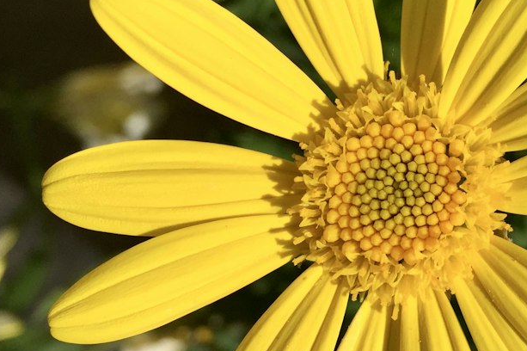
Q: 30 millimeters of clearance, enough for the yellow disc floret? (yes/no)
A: Yes.
